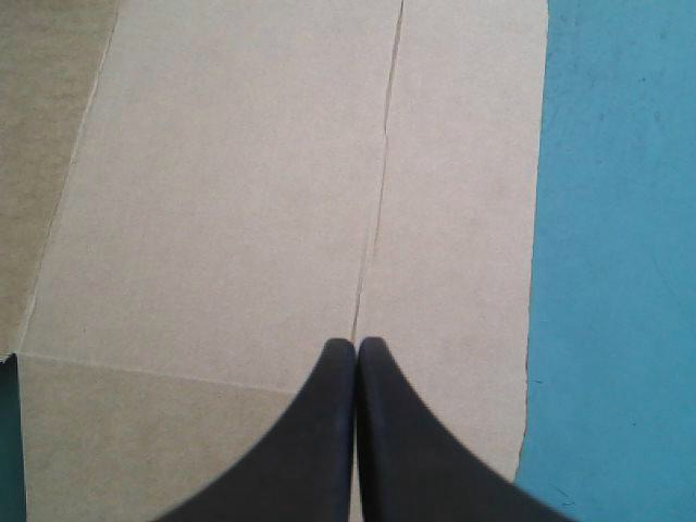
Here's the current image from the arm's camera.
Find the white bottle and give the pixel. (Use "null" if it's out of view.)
null
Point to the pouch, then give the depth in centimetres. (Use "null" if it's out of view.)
null
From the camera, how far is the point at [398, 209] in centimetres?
Approx. 33.7cm
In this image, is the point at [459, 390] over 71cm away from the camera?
No
